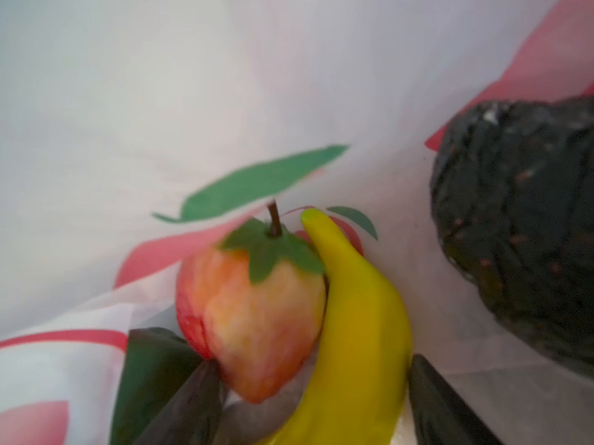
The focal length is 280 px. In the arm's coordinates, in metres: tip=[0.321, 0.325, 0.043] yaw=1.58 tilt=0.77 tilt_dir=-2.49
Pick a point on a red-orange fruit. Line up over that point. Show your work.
Red-orange fruit: pixel (250, 316)
Spot straight below the gripper: (308, 367)
Offset right in the picture ~ -0.012 m
Offset up in the picture ~ 0.017 m
Picture right, in the arm's axes = (cos(yaw), sin(yaw)) = (cos(1.58), sin(1.58)) = (-0.009, 1.000)
Picture up, in the arm's axes = (-sin(yaw), cos(yaw)) = (-1.000, -0.009)
Move = offset right * picture right + offset up * picture up = -0.012 * (-0.009, 1.000) + 0.017 * (-1.000, -0.009) = (-0.017, -0.012) m
New position = tip + move = (0.321, 0.325) + (-0.017, -0.012) = (0.304, 0.313) m
Distance to move = sqrt((-0.017)**2 + (-0.012)**2) = 0.021 m
Already lined up (within 0.02 m)? 0.021 >= 0.02, so no
